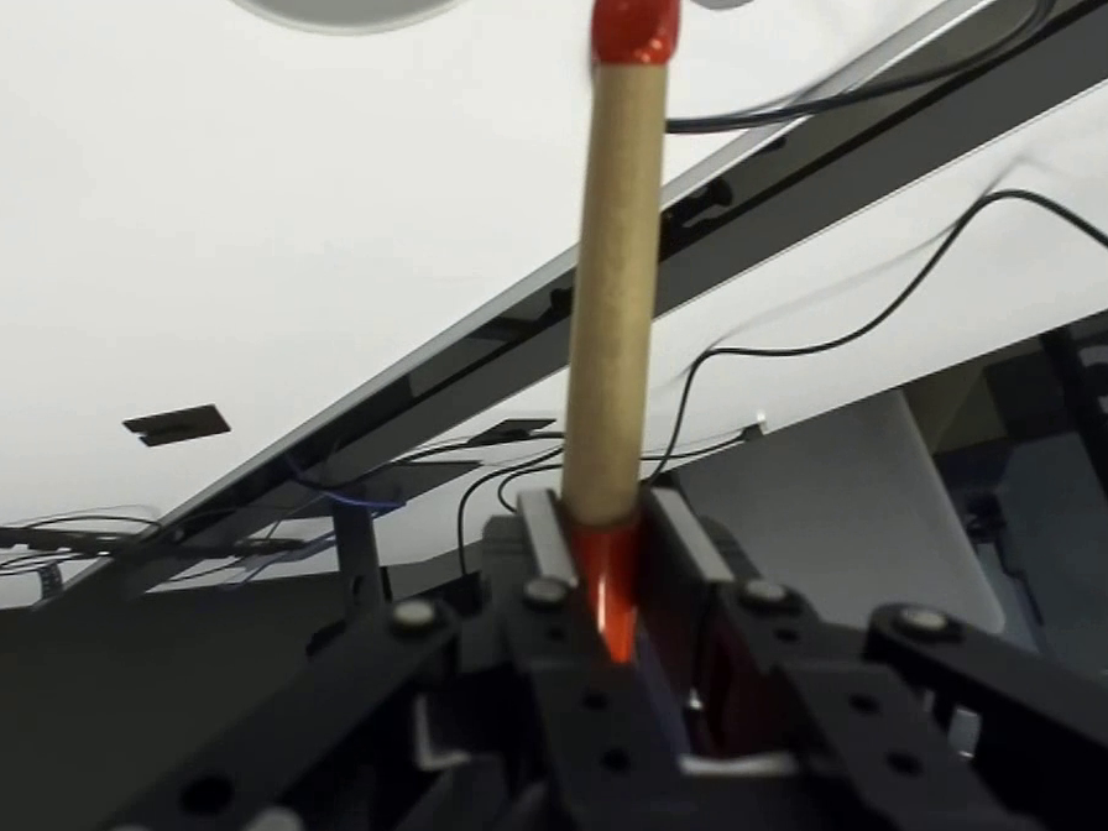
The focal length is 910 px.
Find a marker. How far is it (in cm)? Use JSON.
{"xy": [613, 311], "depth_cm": 16.0}
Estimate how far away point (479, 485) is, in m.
1.290
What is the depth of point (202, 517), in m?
1.096
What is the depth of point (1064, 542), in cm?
418.5
